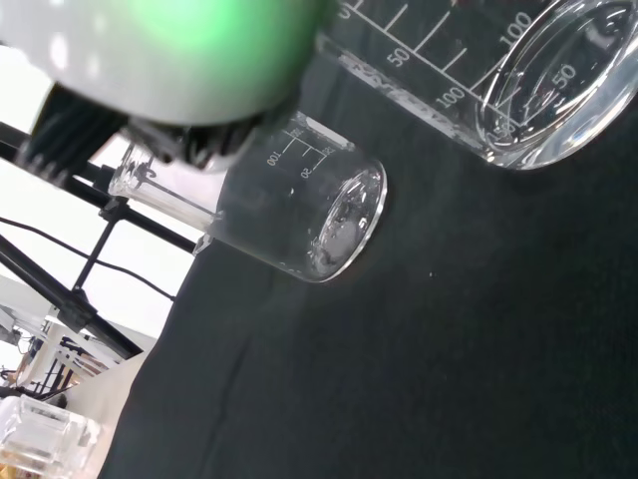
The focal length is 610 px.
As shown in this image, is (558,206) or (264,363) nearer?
(558,206)

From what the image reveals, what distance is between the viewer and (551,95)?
14.9 centimetres

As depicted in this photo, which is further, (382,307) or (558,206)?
(382,307)

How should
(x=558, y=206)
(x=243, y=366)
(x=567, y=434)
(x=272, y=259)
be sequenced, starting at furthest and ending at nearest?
1. (x=243, y=366)
2. (x=272, y=259)
3. (x=558, y=206)
4. (x=567, y=434)

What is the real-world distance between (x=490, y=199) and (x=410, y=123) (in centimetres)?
9.1

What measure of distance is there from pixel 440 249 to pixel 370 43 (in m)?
0.075

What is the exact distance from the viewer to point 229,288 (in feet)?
1.297

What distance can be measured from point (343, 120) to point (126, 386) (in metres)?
0.367

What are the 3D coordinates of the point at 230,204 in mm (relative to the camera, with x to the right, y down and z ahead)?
(-39, -16, 259)

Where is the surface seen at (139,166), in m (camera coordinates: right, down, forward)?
(-0.067, -0.027, 0.224)

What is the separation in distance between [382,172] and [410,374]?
0.107 metres

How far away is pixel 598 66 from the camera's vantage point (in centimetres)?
14.6

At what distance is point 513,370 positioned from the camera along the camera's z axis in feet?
0.464

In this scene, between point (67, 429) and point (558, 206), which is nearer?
point (558, 206)

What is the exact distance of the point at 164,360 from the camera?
1.516 feet

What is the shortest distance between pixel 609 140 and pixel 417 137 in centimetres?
10.6

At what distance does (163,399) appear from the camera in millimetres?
408

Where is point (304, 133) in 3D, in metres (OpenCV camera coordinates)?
(-0.007, -0.048, 0.268)

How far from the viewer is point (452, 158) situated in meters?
0.215

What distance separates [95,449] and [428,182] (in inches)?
18.90

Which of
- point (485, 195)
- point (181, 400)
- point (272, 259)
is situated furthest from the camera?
point (181, 400)

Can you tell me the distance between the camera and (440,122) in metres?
0.167

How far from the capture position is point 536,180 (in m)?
0.167
